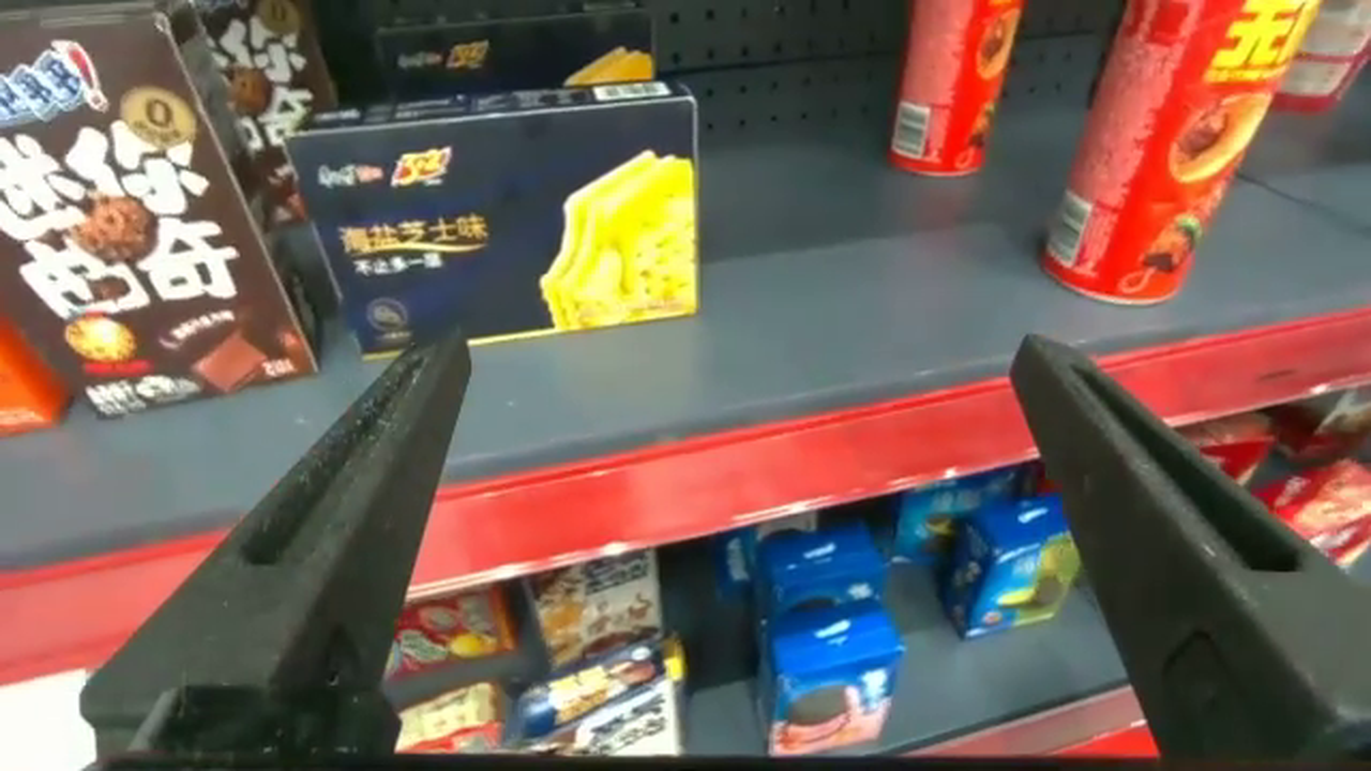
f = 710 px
From this photo, how wide is the navy cracker box at (x=525, y=215)?
=> Around 106 millimetres
How long would the navy cracker box at (x=525, y=215) be if I held it up to a ruler?
=> Around 159 millimetres
